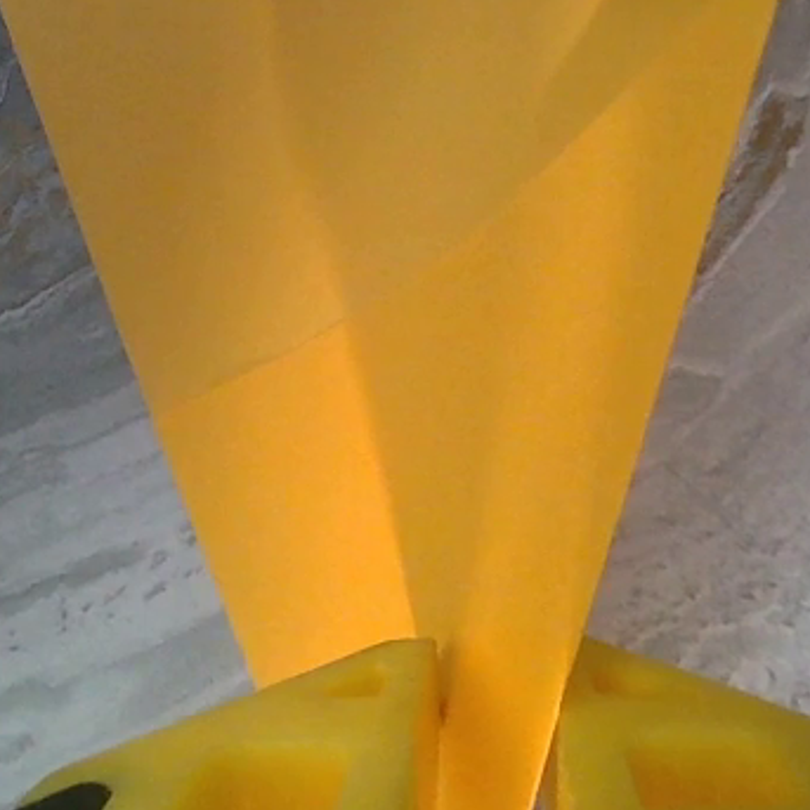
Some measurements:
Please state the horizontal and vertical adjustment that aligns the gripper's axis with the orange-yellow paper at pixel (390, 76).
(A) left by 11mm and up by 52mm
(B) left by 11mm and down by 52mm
(A) left by 11mm and up by 52mm
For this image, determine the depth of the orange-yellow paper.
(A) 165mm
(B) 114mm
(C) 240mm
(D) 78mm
(B) 114mm
